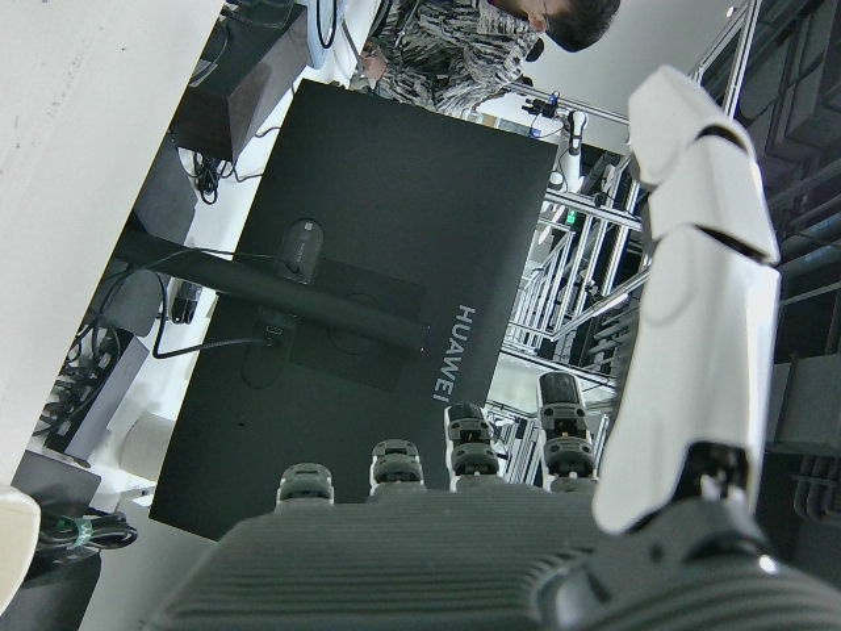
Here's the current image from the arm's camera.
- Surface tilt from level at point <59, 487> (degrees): 4 degrees
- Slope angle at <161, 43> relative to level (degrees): 0 degrees
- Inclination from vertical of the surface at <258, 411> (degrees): 2 degrees
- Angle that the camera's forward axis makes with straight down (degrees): 87 degrees
